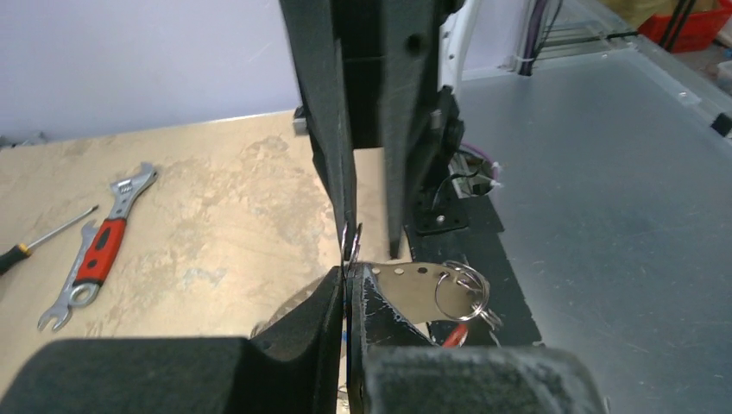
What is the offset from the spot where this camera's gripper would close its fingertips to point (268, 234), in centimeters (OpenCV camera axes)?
(-13.2, 1.0, 36.1)

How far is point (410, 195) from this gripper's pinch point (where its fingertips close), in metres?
0.039

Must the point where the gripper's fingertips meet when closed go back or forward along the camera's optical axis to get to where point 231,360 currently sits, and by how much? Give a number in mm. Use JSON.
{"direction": "back", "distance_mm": 115}

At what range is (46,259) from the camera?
506 mm

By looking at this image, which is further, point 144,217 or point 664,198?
point 144,217

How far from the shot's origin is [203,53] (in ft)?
2.161

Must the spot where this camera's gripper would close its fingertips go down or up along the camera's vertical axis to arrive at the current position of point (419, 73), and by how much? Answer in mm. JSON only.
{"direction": "up", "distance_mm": 77}

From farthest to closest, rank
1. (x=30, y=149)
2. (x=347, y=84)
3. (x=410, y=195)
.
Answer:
1. (x=30, y=149)
2. (x=347, y=84)
3. (x=410, y=195)

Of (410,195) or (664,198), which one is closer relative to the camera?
(410,195)

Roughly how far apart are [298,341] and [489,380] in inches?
2.12

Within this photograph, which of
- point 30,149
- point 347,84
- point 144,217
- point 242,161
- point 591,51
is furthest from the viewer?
point 591,51

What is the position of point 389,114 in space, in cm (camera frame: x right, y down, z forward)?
(0.7, -3.6, 14.3)

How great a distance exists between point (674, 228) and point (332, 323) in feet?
1.759

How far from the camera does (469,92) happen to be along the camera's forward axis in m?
0.696

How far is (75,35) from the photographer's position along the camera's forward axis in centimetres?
61.5

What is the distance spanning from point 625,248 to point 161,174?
68.0 centimetres

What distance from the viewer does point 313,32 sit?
0.145 meters

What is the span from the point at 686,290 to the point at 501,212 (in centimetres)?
21.5

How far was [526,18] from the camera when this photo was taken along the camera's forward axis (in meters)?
0.658

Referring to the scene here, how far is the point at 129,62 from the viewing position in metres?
0.656

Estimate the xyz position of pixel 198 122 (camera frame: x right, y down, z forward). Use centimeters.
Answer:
(-35.2, -17.7, 75.6)

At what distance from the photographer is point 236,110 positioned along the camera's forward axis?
0.748m

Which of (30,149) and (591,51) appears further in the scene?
(591,51)

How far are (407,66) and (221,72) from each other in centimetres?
64.7

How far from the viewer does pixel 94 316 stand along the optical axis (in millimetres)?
442

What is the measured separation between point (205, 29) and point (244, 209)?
33.1 centimetres

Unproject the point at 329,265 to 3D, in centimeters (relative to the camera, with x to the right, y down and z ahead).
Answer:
(-5.2, 7.1, 46.9)
